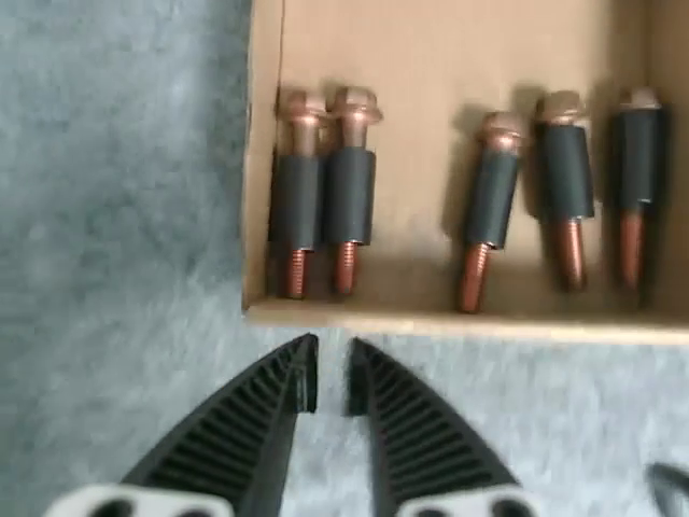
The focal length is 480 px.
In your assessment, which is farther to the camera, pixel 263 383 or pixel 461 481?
pixel 263 383

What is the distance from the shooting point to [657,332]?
0.152 meters

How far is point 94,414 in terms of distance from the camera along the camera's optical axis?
191mm

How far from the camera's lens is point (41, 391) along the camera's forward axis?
19.1cm

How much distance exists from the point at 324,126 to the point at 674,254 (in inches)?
5.69

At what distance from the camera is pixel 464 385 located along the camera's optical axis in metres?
0.198

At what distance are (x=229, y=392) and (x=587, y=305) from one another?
0.158 m

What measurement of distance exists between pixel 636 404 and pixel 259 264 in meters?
0.164

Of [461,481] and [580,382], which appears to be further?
[580,382]

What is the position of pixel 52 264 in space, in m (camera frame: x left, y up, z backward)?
(0.122, -0.002, -0.194)

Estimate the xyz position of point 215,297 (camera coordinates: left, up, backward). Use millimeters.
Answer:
(57, -16, -196)

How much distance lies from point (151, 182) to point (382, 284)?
103 mm

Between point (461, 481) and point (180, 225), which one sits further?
point (180, 225)

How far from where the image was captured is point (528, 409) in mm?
199

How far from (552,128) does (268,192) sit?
11.4 cm

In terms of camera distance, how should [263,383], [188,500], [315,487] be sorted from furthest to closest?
1. [315,487]
2. [263,383]
3. [188,500]

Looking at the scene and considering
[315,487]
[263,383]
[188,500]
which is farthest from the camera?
[315,487]

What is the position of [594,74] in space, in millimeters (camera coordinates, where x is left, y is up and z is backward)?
(-101, 79, -208)

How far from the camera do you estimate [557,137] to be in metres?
0.188

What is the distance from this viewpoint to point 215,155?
0.656ft

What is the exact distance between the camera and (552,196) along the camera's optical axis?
0.626 ft

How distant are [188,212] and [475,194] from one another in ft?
0.382

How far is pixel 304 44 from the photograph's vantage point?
0.669ft
